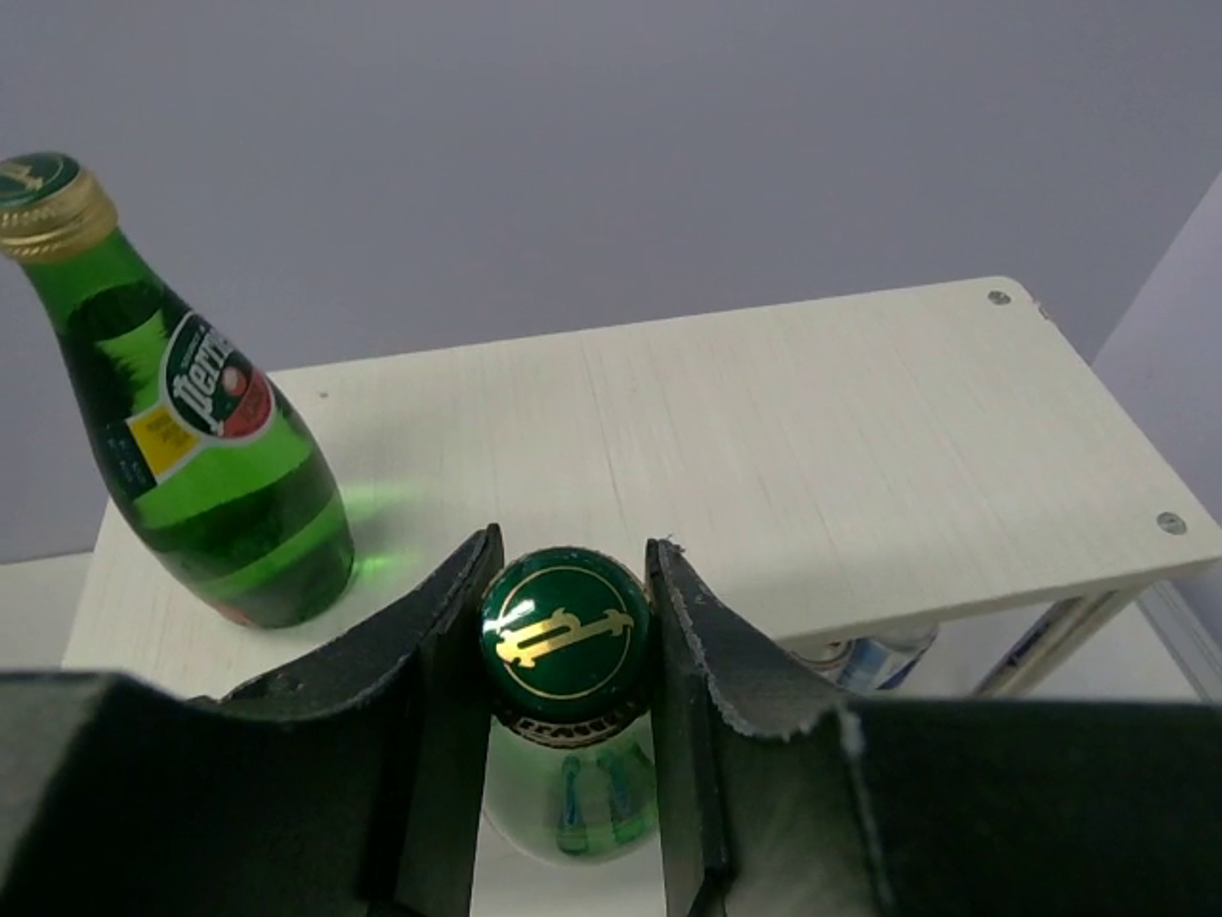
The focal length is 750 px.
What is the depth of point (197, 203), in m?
0.491
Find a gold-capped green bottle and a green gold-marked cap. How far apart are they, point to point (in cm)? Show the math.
Gold-capped green bottle: pixel (214, 469), depth ≈ 23.4 cm
Green gold-marked cap: pixel (58, 211), depth ≈ 17.9 cm
Gap across the image ≈ 6.4 cm
Depth gap = 23.4 - 17.9 = 5.5 cm
Straight-line distance = sqrt(gap across the image^2 + depth gap^2) = sqrt(6.4^2 + 5.5^2) = 8.4 cm
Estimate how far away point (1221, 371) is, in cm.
66.3
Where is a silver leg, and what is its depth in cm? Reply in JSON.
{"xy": [1066, 625], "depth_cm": 40.3}
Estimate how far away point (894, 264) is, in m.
0.642
